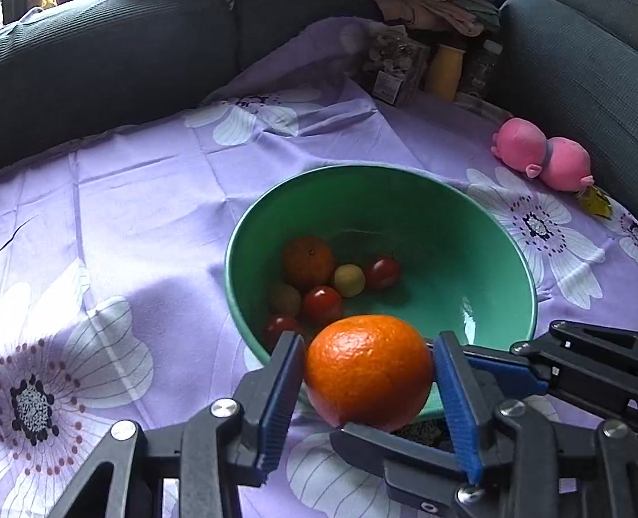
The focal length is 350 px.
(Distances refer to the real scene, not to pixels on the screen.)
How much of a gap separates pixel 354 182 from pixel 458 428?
0.235 m

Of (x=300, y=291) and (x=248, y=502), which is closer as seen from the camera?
(x=248, y=502)

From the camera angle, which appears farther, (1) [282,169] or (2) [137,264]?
(1) [282,169]

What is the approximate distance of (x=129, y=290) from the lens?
0.783 ft

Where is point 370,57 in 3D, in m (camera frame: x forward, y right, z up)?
(0.536, 0.078, 0.350)

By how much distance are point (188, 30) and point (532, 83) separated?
2.139 feet

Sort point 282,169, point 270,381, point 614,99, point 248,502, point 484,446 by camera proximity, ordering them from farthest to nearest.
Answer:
point 614,99
point 282,169
point 248,502
point 270,381
point 484,446

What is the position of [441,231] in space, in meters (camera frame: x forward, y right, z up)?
(0.288, 0.104, 0.024)

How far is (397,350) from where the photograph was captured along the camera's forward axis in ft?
0.343

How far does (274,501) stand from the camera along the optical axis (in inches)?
6.66

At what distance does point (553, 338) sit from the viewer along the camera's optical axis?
0.123 metres

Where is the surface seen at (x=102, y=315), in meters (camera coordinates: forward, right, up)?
(0.223, -0.161, -0.041)

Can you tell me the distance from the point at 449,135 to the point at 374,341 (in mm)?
509

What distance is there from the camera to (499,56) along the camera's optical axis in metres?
0.581

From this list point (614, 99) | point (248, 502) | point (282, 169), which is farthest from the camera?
point (614, 99)

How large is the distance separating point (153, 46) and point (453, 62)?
0.558 metres

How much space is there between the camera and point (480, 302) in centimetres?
25.7

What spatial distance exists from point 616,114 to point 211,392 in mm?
757

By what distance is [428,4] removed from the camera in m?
0.544

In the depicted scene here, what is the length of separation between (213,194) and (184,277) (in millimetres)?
127

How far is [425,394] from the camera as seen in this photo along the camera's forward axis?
10.5 centimetres

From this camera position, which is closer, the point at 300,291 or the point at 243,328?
the point at 243,328

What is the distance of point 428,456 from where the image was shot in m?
0.077
